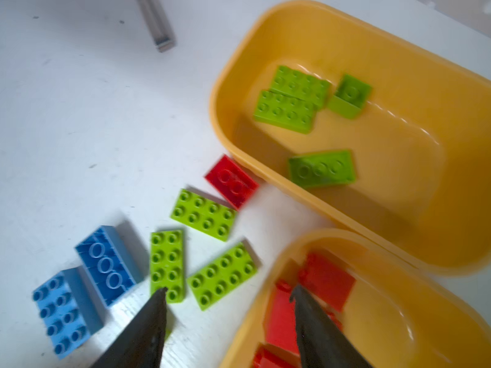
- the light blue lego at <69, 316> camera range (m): 0.188
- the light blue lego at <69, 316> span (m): 0.062
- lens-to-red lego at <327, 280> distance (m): 0.184
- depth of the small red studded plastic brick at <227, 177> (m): 0.210
